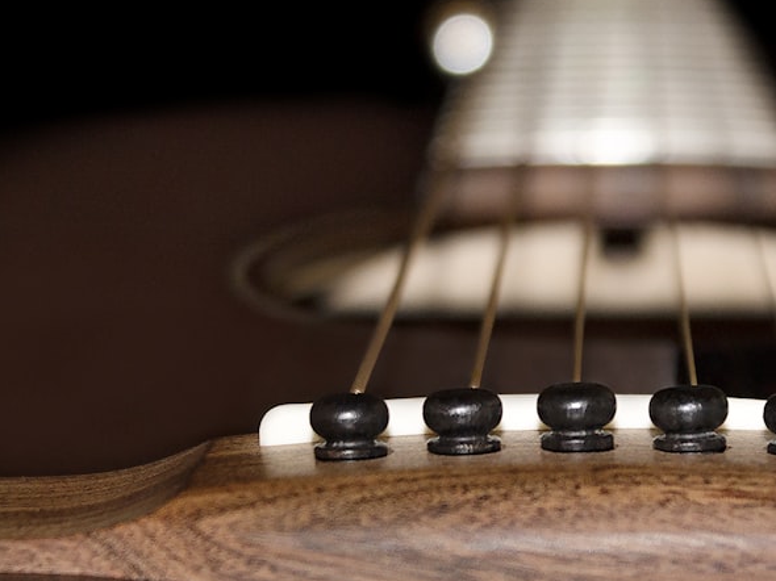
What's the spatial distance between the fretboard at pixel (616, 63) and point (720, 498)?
Estimated: 15.6cm.
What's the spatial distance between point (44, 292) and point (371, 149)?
Estimated: 7.2cm.
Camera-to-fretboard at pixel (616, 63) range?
33.2cm or so.
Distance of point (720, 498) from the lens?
18.9cm.
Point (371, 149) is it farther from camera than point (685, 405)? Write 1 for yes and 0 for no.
1
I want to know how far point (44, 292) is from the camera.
The camera is 25.2cm from point (44, 292).
